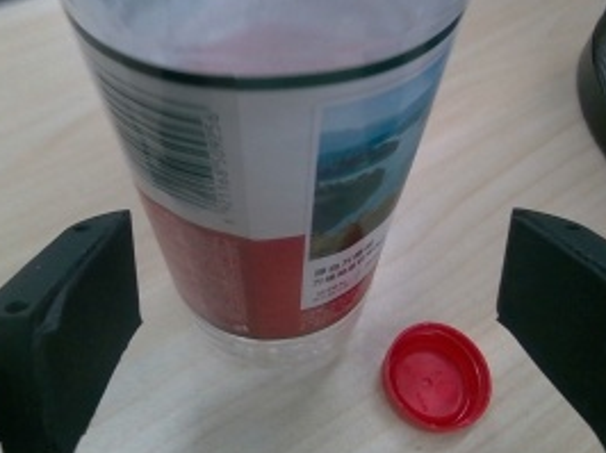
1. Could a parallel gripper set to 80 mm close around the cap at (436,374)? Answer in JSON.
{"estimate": true}
